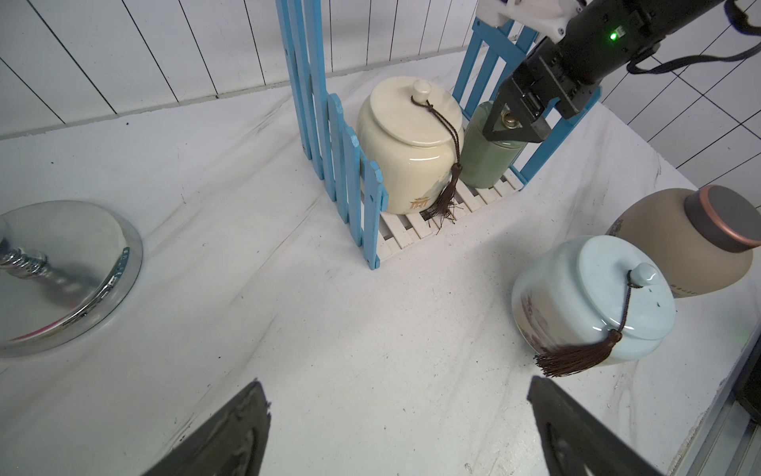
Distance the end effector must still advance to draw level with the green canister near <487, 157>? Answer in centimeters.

29.1

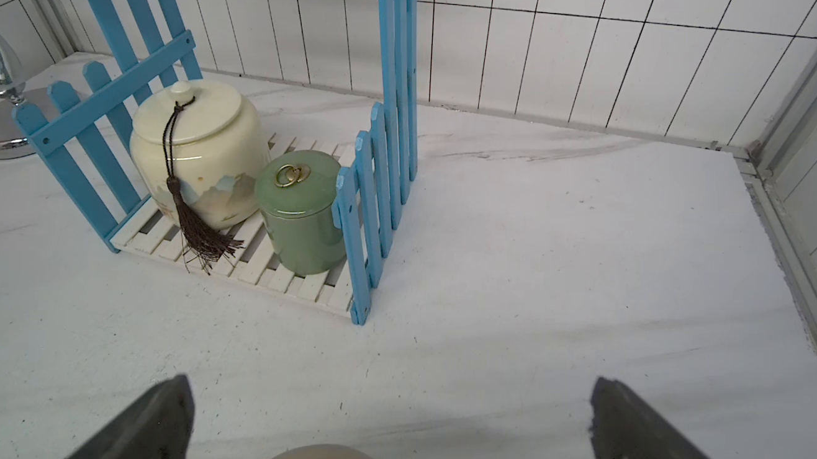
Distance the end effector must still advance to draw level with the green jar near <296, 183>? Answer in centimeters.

25.4

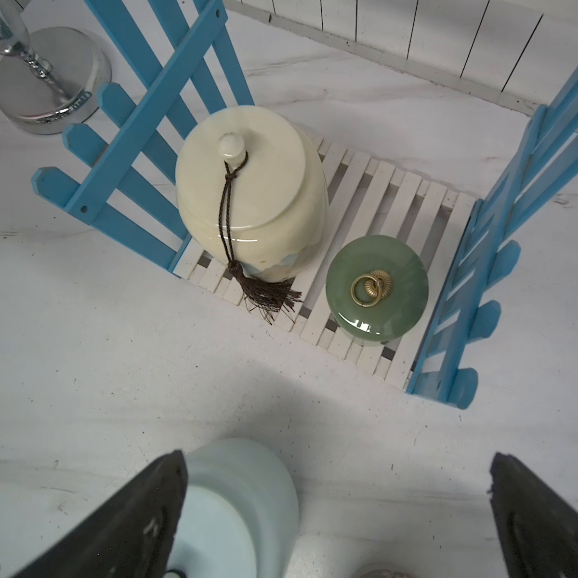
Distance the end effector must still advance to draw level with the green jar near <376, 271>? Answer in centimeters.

16.3

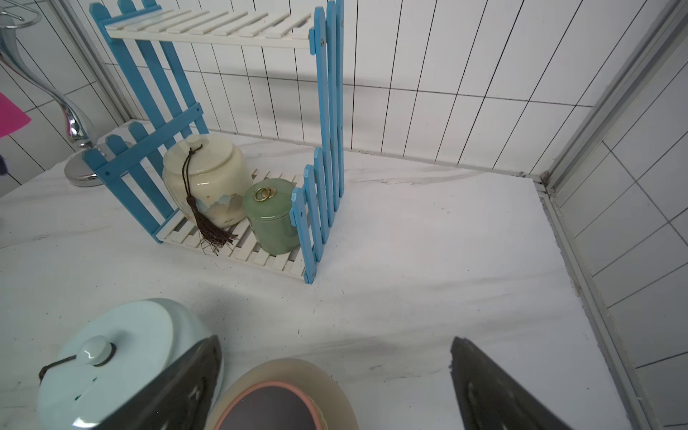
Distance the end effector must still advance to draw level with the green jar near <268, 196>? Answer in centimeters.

24.9

